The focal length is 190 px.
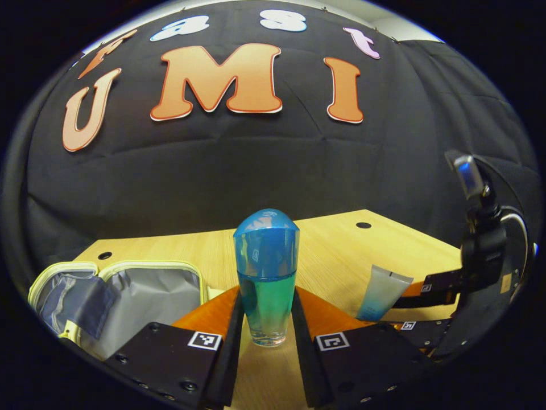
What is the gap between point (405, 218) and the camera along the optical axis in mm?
794

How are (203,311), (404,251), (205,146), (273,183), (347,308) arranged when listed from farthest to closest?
(273,183) > (205,146) > (404,251) > (347,308) > (203,311)

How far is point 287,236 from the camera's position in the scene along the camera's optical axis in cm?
9.7

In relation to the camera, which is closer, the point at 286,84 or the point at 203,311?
the point at 203,311

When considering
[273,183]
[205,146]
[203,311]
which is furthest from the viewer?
[273,183]

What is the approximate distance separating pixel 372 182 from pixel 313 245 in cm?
44.4

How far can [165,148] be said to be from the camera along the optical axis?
43.5cm

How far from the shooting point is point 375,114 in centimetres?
55.8

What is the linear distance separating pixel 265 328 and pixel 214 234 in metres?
0.489

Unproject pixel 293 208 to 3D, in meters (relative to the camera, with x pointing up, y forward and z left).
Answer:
(-0.015, 0.634, -0.073)

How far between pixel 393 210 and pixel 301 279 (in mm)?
717

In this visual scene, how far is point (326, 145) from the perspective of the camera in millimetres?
564

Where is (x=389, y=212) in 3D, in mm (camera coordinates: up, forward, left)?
(-41, 775, -584)

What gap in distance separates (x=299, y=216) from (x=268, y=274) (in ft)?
1.850

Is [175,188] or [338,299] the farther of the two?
[175,188]

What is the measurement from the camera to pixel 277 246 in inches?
3.75

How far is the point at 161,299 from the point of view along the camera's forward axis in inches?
10.11

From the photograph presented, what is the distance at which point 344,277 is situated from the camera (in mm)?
326

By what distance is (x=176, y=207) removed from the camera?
1.695 feet

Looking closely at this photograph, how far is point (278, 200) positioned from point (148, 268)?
45.0 cm

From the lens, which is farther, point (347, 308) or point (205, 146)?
point (205, 146)

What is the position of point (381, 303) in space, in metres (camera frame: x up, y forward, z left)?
(-0.129, 0.155, -0.129)

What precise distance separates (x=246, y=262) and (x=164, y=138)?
1.656 feet
